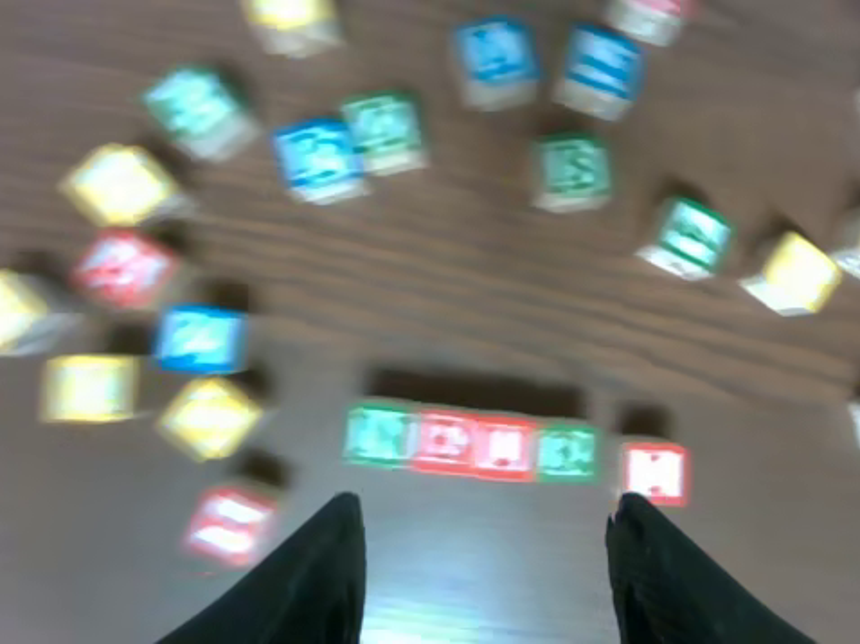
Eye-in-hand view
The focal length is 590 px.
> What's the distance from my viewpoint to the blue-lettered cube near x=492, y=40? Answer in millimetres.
296 millimetres.
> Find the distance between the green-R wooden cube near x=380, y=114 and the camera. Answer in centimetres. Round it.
29 centimetres.
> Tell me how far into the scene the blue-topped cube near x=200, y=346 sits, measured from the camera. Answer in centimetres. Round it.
28 centimetres.
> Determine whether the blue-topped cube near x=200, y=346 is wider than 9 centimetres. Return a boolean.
False
